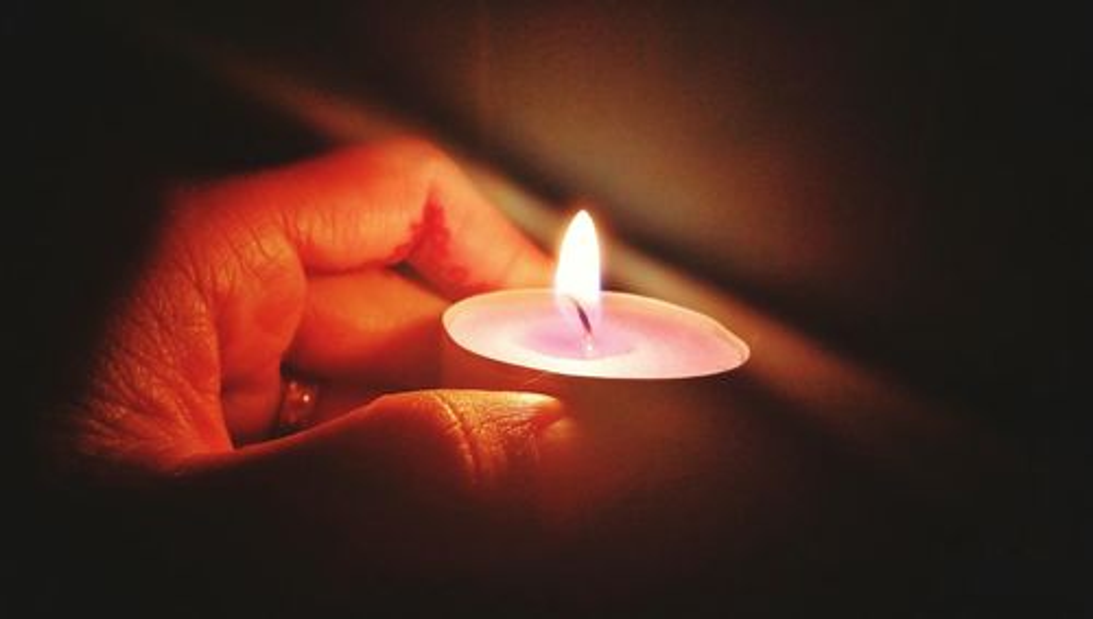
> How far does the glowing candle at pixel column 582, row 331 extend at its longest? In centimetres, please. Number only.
3.8
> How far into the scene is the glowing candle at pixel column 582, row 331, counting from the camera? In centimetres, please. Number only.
15.8
